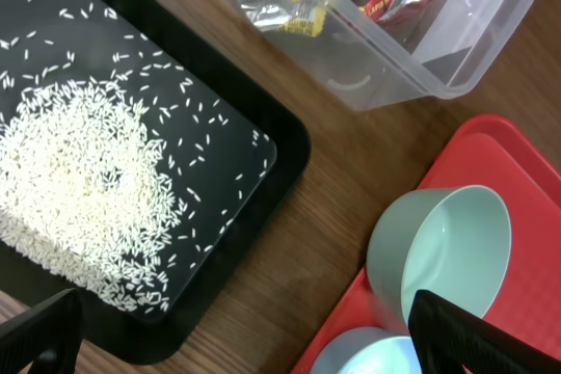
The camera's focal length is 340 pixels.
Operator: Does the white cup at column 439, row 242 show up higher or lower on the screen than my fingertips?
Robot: higher
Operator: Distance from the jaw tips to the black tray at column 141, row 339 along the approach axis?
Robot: approximately 8.6 cm
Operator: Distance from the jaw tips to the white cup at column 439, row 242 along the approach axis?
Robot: approximately 17.4 cm
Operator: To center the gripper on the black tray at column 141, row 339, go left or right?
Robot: left
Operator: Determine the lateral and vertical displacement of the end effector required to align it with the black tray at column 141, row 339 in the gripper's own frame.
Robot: left by 7.1 cm, down by 11.7 cm
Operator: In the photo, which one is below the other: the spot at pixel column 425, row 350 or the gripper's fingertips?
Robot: the spot at pixel column 425, row 350
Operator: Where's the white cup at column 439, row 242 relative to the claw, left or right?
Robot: right
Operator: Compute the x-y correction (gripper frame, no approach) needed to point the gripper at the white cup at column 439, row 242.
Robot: right by 16.8 cm, down by 10.1 cm
